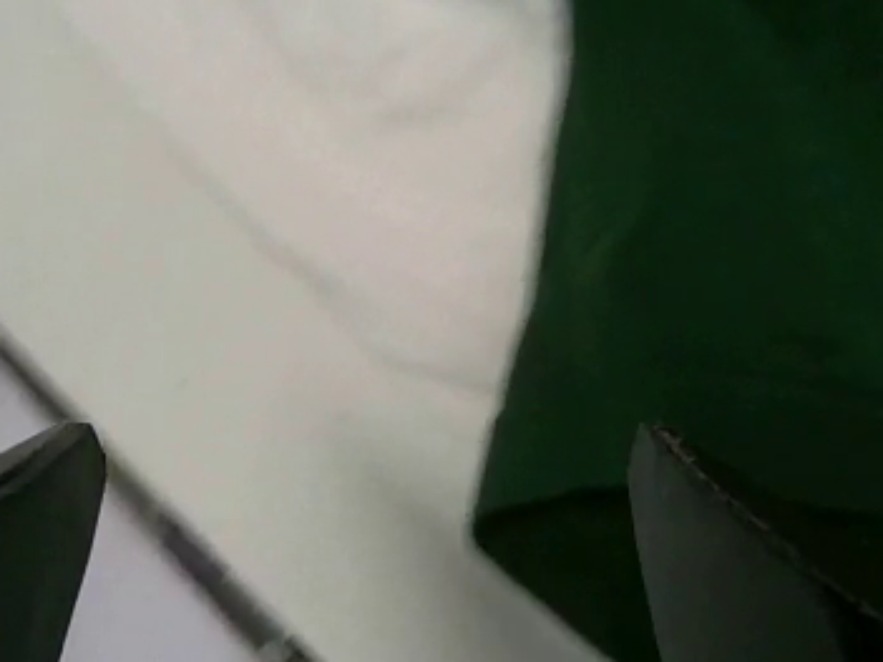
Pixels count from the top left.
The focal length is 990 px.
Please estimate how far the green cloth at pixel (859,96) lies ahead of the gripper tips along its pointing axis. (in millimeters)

~92 mm

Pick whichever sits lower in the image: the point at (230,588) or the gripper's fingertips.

the point at (230,588)

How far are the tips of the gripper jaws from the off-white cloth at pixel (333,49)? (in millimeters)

~158 mm

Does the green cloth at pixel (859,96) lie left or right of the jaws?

right

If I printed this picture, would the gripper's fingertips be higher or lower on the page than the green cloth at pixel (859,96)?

lower

